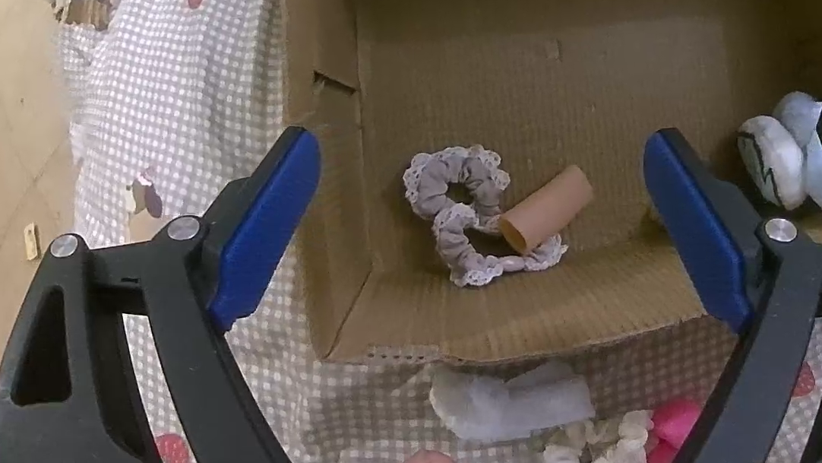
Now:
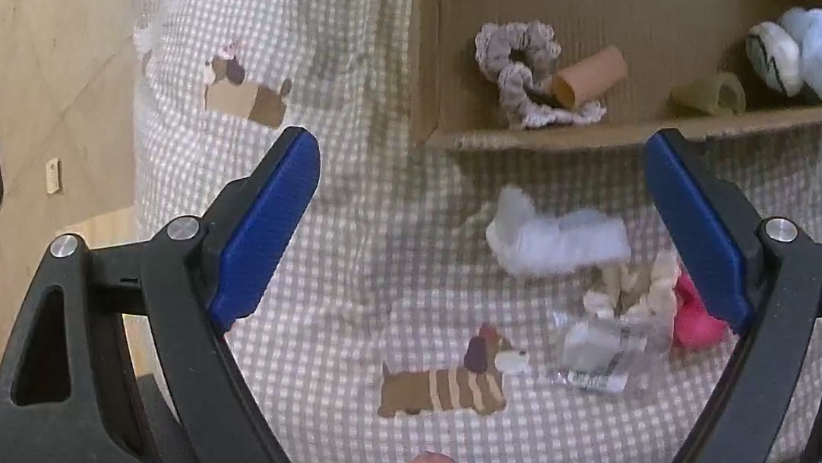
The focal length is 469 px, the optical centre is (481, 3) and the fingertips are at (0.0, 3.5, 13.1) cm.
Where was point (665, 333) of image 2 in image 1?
out of view
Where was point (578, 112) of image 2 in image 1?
[532, 257]
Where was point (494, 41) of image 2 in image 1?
[427, 178]
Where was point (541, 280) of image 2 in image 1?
[494, 444]
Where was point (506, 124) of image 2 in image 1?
[447, 272]
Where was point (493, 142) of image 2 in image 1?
[407, 358]
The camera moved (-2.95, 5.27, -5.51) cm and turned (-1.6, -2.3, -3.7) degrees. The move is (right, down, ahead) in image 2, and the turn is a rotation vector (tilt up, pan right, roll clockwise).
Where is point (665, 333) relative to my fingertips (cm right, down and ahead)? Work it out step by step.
Same point in image 1: out of view, so can't triangulate
Depth by eye ≈ 17.3 cm
Right of the camera ≈ 8.9 cm
Down from the camera ≈ 16.0 cm
From the fingertips = (right, down, depth) - fingertips = (8.9, 16.0, 17.3) - (0.0, 3.5, 13.1) = (8.9, 12.5, 4.2) cm
Between the fingers? no
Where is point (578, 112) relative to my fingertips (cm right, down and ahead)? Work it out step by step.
Same point in image 1: (532, 257)
Lens distortion: too large to triangulate
Depth by eye ≈ 25.1 cm
Right of the camera ≈ 5.4 cm
Down from the camera ≈ 6.1 cm
From the fingertips = (right, down, depth) - fingertips = (5.4, 6.1, 25.1) - (0.0, 3.5, 13.1) = (5.4, 2.6, 12.0) cm
Between the fingers? no
